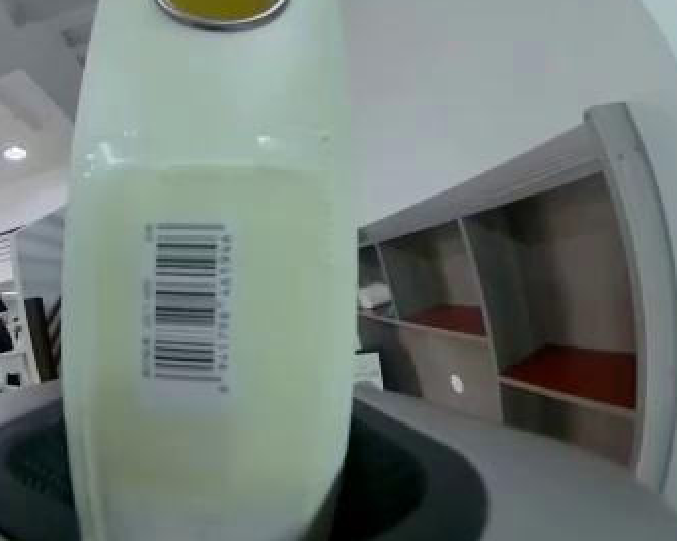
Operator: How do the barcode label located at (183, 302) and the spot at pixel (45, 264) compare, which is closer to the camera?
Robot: barcode label located at (183, 302)
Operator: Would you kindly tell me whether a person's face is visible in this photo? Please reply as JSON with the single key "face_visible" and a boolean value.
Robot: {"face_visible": false}
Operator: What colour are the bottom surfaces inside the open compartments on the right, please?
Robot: Dark red
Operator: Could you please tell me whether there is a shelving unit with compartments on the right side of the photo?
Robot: Yes, there is a shelving unit with compartments on the right side.
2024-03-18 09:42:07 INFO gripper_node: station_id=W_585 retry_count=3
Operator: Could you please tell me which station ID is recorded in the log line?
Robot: The station ID recorded in the log line is W_585.
